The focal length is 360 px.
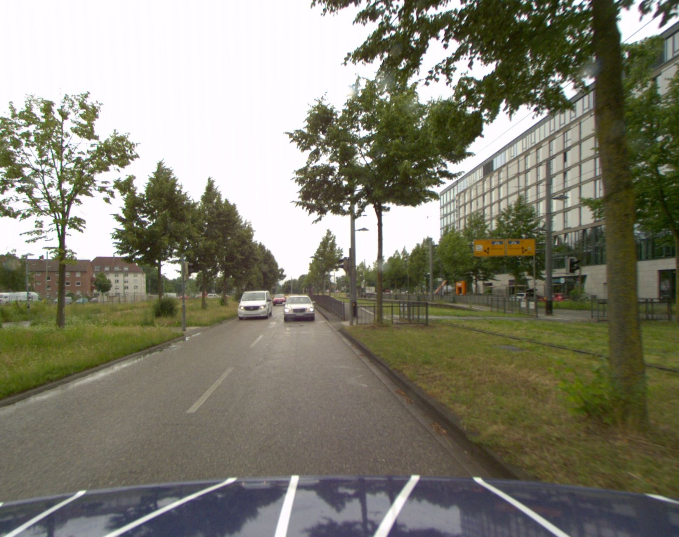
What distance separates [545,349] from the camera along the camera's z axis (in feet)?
32.0

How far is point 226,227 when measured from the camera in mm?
32722

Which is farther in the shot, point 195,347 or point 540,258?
point 540,258

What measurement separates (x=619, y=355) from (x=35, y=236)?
51.1 ft

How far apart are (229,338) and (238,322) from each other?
7715mm

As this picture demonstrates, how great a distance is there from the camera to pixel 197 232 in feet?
96.1

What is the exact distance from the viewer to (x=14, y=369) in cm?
655

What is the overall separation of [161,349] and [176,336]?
7.37 ft

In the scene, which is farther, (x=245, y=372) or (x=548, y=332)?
(x=548, y=332)

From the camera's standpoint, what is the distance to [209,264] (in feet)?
104

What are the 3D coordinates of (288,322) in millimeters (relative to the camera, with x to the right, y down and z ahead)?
(-3023, 3080, 19995)

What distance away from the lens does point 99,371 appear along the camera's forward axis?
24.3 ft

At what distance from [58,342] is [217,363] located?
6.30m

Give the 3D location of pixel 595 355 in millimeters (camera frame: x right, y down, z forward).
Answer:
(5696, 1997, 8726)

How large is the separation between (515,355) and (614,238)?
20.0ft

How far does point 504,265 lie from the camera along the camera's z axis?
1862 inches

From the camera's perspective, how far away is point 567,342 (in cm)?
1100

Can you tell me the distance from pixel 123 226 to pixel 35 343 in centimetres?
1333

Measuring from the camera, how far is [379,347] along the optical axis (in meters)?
9.53

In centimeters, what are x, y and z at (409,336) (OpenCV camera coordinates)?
(220, 225, 1194)

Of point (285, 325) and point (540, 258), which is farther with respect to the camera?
point (540, 258)

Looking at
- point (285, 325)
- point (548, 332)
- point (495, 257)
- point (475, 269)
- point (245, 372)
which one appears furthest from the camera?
point (475, 269)

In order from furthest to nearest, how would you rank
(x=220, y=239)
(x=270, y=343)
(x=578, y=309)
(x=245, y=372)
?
1. (x=578, y=309)
2. (x=220, y=239)
3. (x=270, y=343)
4. (x=245, y=372)
